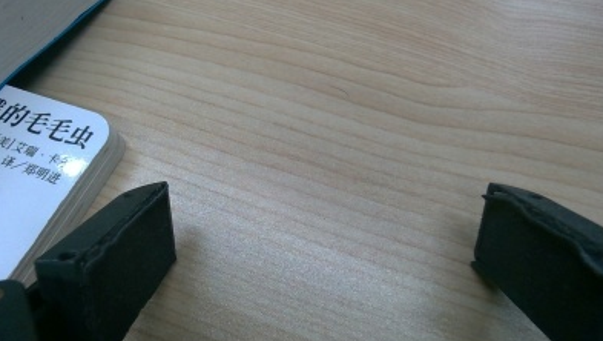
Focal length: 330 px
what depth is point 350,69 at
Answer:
Maybe 13.1 centimeters.
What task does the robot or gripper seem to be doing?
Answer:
It may be getting ready to handle books on a table, but its jaws are open and empty.
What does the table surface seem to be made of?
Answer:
It seems to be made of light-coloured wood or a wood-look laminate.
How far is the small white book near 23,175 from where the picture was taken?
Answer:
About 9.5 centimeters from the camera.
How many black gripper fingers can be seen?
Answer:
Two fingers
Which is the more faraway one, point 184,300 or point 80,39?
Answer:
Point 80,39 sits farther back.
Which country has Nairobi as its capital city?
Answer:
Kenya
